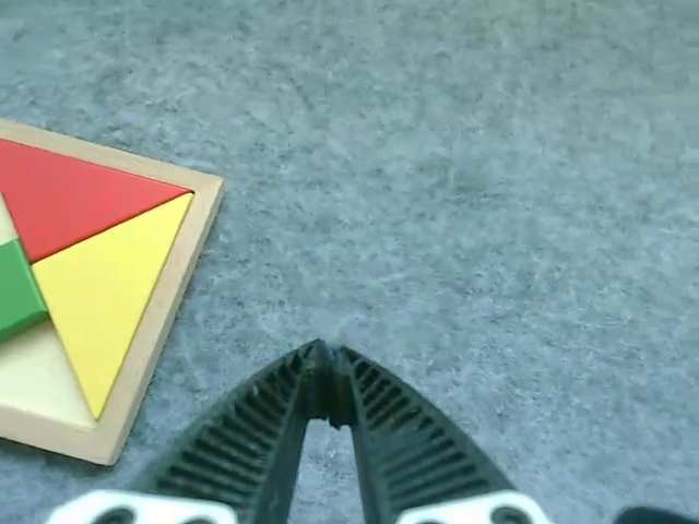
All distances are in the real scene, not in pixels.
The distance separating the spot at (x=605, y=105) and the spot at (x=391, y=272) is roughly 5.7 inches.
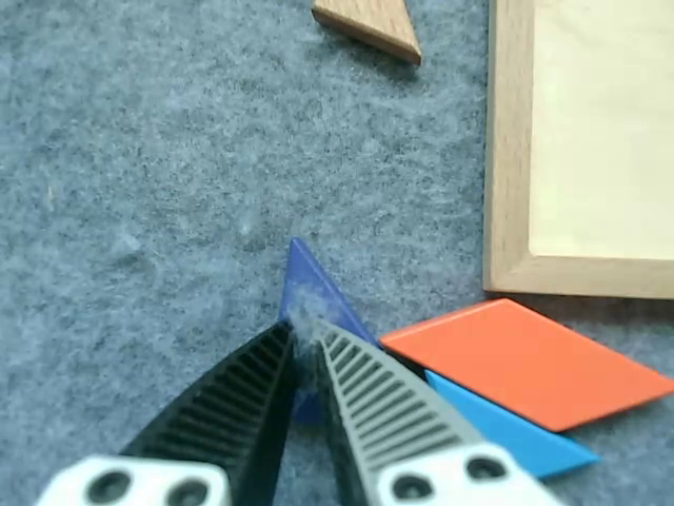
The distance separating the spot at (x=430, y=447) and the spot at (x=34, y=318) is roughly 4.6 inches.
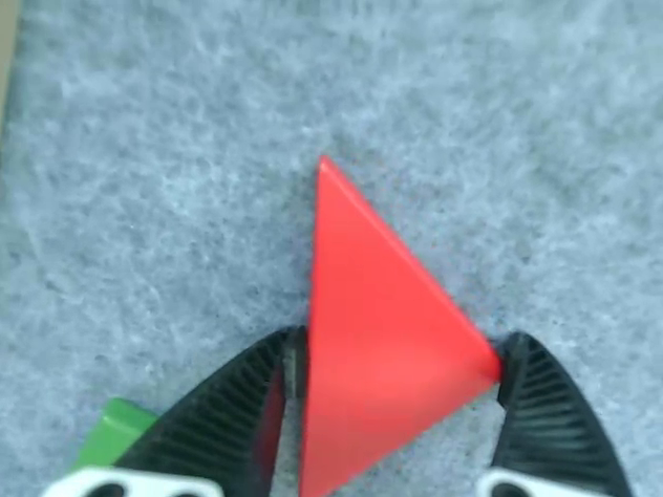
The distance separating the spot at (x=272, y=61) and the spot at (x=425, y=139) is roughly 1.3 inches.
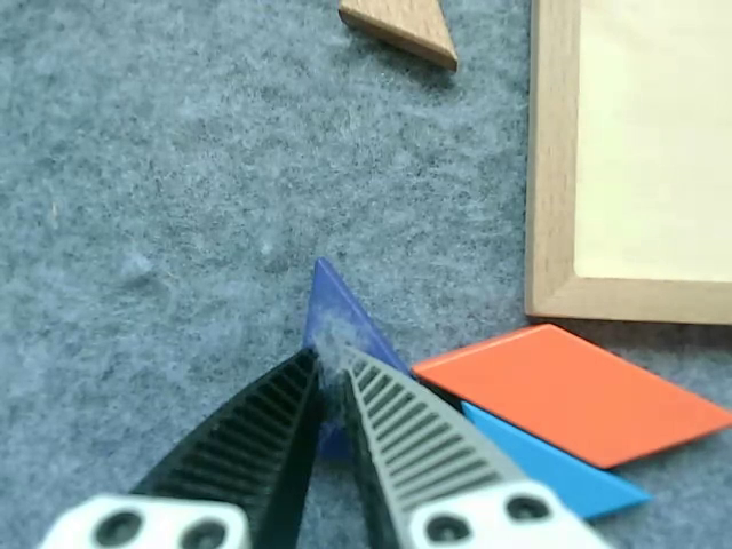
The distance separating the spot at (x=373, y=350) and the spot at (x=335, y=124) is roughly 2.3 inches.
